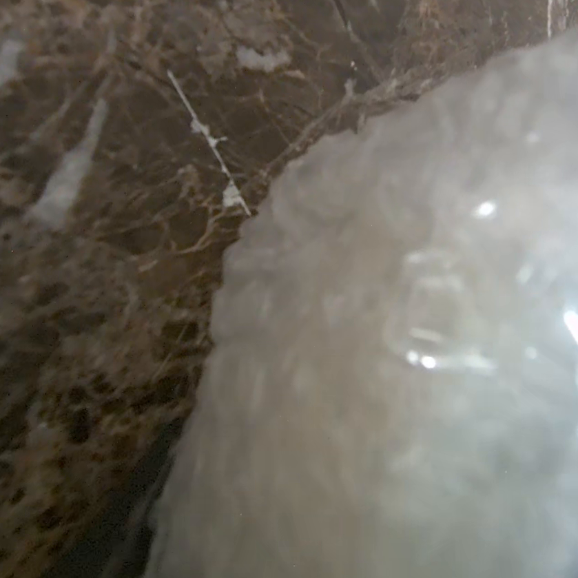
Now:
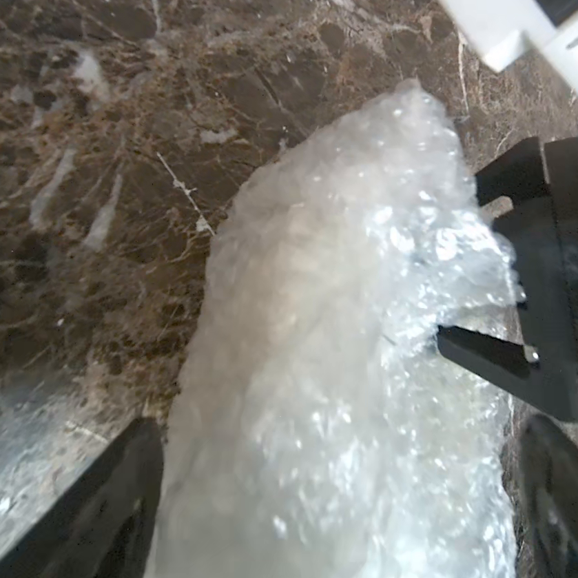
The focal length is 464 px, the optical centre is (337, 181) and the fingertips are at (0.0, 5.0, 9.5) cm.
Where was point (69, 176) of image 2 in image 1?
[10, 89]
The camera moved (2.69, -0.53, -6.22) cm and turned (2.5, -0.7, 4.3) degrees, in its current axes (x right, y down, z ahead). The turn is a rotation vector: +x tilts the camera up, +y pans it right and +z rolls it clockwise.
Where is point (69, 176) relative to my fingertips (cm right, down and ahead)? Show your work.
Same point in image 1: (10, 89)
Lens distortion: small
With the camera's turn undone = (10, 89) rotated by (-2.5, 0.7, -4.3) degrees = (15, 135)
Parallax in x = 15 - 69 = -54 px
Pixels from centre = 15 - 337 = -322 px
Depth = (focal length × move right - pixels from centre × move ahead) / parallax = (464 × 2.69 - (-322) × (-6.22)) / (-54) = (1248.16 - 2002.84) / (-54) = -754.68 / (-54) = 14.0 cm
Right of the camera = (x - centre x) × depth / focal length = (69 - 337) × 14.0 / 464 = -8.1 cm
Down from the camera = (y - centre y) × depth / focal length = (176 - 181) × 14.0 / 464 = -0.2 cm
From the fingertips = (right, down, depth) - fingertips = (-8.1, -0.2, 14.0) - (0.0, 5.0, 9.5) = (-8.1, -5.2, 4.5) cm
Between the fingers? no
